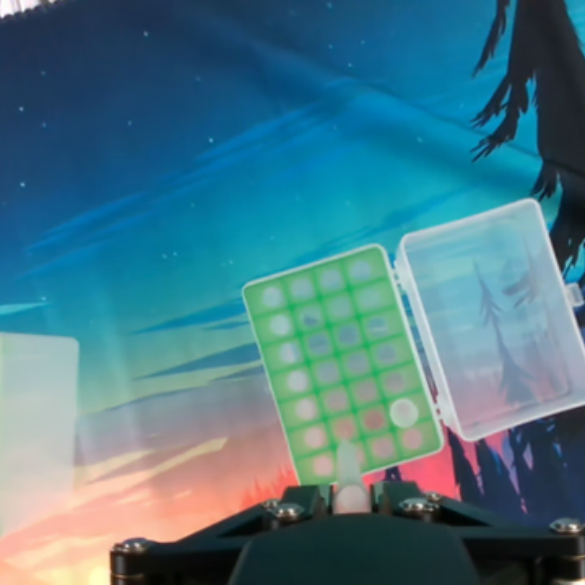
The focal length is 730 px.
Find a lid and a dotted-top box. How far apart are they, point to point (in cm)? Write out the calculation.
Lid: at (491, 298), depth ≈ 54.9 cm
Dotted-top box: at (325, 309), depth ≈ 42.0 cm
Gap across the image ≈ 11.8 cm
Depth gap = 54.9 - 42.0 = 12.9 cm
Total distance = sqrt(gap across the image^2 + depth gap^2) = sqrt(11.8^2 + 12.9^2) = 17.5 cm
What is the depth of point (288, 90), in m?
0.560
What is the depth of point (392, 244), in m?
0.554
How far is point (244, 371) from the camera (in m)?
0.554
